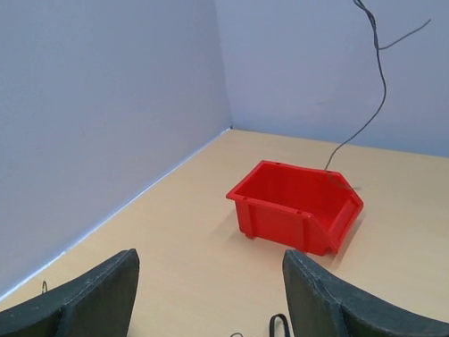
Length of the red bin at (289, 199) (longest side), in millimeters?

190 millimeters.

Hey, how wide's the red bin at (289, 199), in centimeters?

13.0 centimeters.

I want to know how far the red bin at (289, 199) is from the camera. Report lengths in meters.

0.618 meters.

